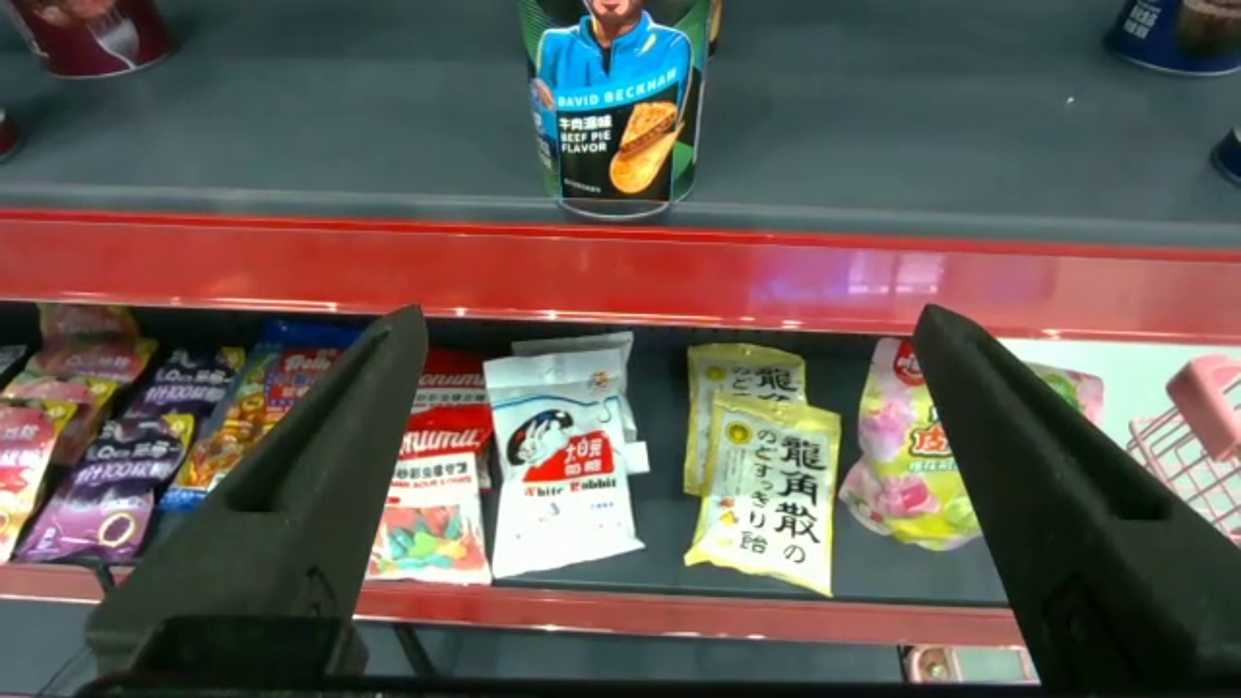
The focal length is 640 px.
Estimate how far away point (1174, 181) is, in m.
0.276
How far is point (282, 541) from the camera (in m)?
0.073
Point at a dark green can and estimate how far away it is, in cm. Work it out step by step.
Position in the image: (611, 107)
Endpoints: (532, 110), (700, 110)
Apparent span = 700 - 532 = 168 px
True span ~ 6.2 cm
Depth = focal length * true span / apparent span = 640 * 6.2 / 168 = 23.6 cm
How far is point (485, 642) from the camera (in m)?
0.925
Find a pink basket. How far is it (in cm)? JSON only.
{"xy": [1193, 446], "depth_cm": 49.5}
